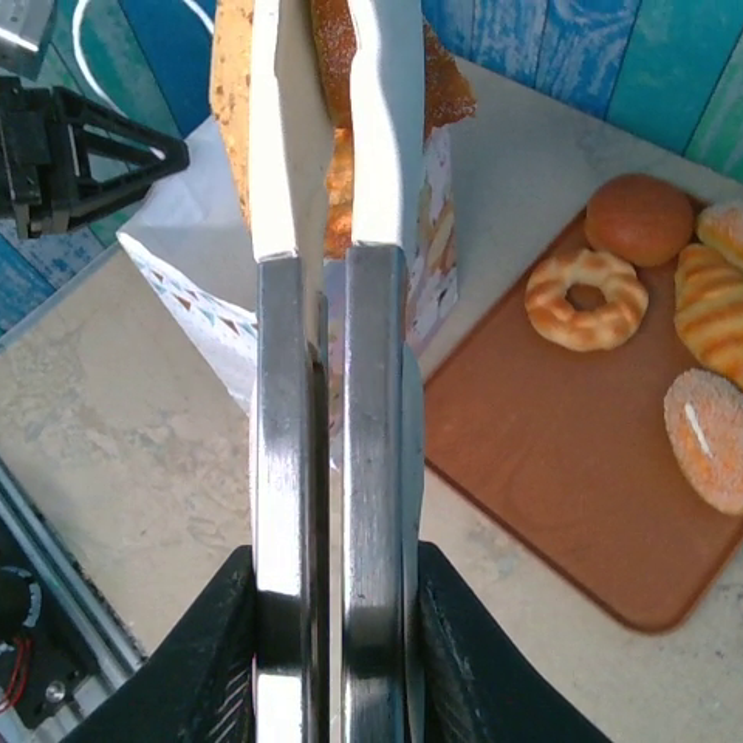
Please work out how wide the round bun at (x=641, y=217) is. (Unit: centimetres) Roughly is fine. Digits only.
10
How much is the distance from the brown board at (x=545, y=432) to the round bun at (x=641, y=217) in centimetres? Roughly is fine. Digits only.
22
